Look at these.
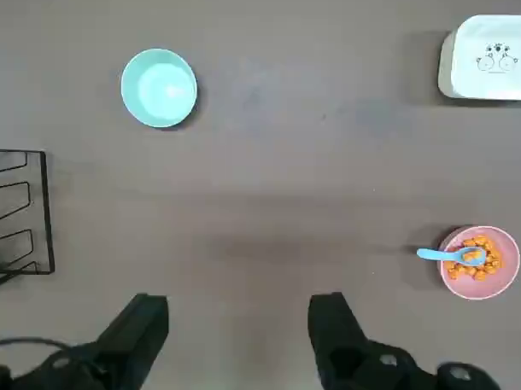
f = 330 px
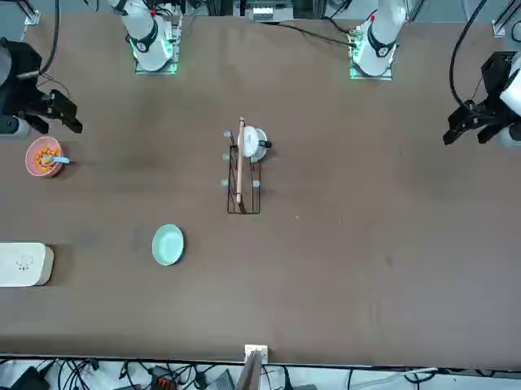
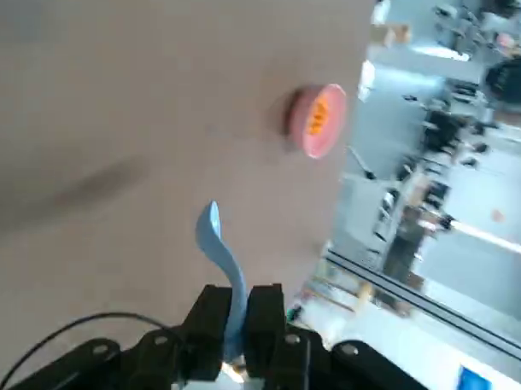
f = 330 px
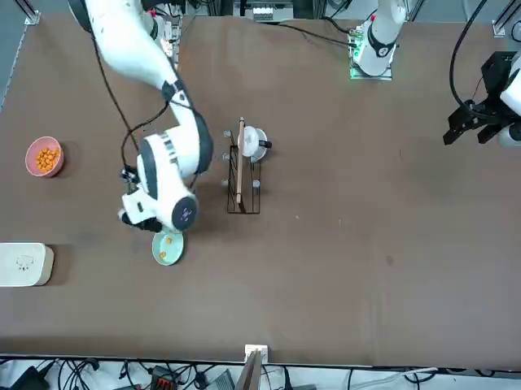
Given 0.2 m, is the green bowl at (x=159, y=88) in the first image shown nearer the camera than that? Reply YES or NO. NO
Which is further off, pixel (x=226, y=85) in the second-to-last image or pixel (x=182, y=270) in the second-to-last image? pixel (x=182, y=270) in the second-to-last image
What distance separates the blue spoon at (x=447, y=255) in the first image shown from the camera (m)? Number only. 0.555
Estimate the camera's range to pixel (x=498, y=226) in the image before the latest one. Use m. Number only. 6.094
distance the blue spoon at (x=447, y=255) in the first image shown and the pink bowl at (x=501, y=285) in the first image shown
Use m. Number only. 0.123
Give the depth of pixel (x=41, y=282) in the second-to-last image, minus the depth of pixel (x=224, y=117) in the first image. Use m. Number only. -0.246
